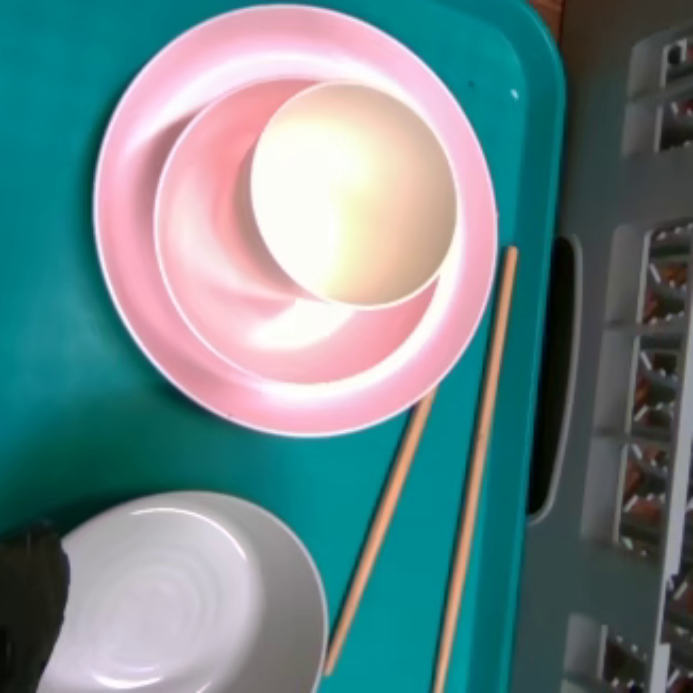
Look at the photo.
- Is the small pink bowl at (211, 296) left or right of the gripper, and by how much?
A) 7.6 centimetres right
B) 7.6 centimetres left
- B
- Estimate how much forward motion is left before the fingertips come level with the white cup.
A) 11.2 centimetres
B) 15.7 centimetres
C) 22.1 centimetres
D) 8.0 centimetres
- B
- Relative to the hand, does the white cup fall on the left or right?
A) left
B) right
- A
- How far must the jaws travel forward to reach the level of the small pink bowl?
A) 18.4 centimetres
B) 10.5 centimetres
- A
